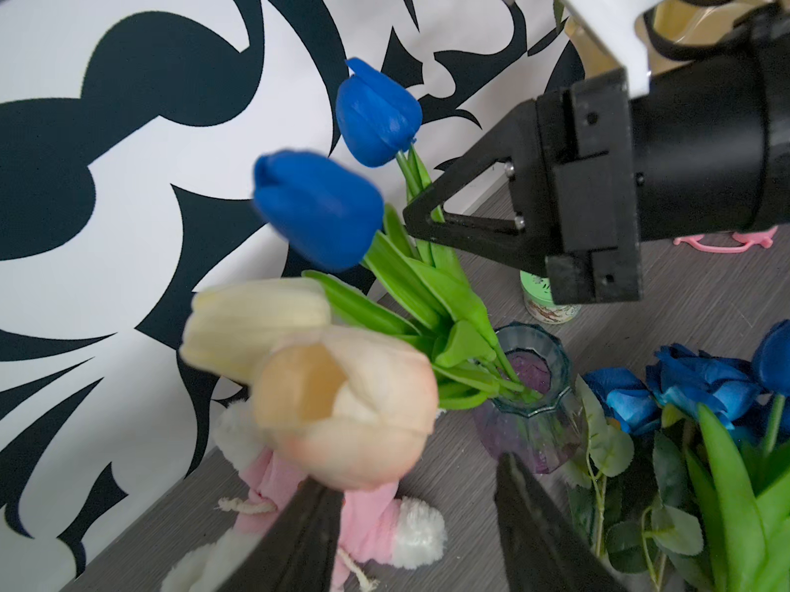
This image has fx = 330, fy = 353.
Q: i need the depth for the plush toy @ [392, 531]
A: ~27.0 cm.
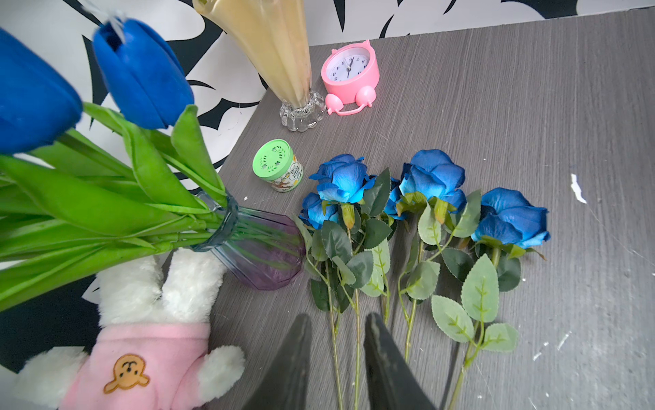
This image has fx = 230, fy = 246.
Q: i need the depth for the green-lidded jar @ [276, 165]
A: ~35.3 cm.
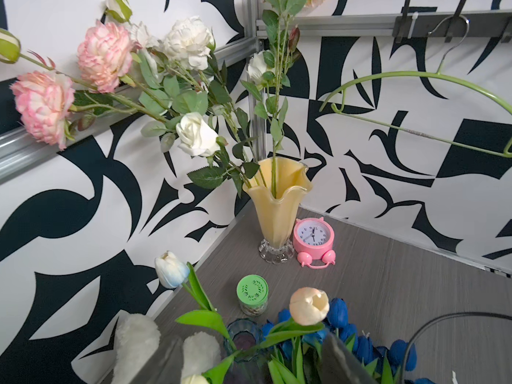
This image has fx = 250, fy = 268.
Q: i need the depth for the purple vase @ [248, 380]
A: ~37.1 cm.
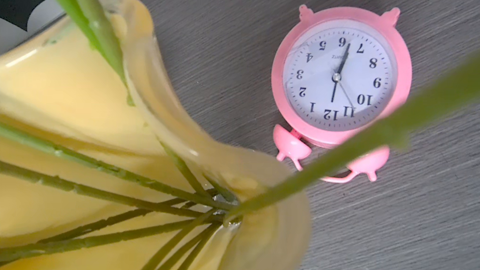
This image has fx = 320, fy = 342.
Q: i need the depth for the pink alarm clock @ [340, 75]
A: ~26.1 cm.
